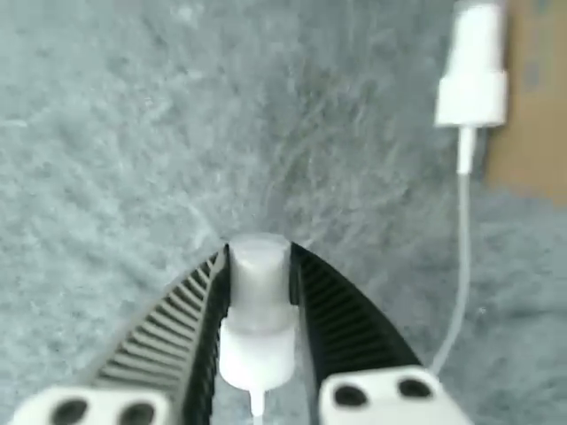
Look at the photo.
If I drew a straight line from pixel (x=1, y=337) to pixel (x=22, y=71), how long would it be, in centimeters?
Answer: 11.8 centimeters
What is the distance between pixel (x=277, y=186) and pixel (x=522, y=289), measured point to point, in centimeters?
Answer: 11.4 centimeters
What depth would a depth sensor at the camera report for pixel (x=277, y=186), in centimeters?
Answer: 16.7 centimeters
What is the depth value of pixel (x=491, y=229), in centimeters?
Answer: 16.8 centimeters
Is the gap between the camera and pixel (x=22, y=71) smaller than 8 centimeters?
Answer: no
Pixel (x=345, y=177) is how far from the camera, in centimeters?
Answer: 16.5 centimeters
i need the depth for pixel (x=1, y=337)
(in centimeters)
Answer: 18.2 centimeters
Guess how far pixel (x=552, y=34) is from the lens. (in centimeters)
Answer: 11.7 centimeters
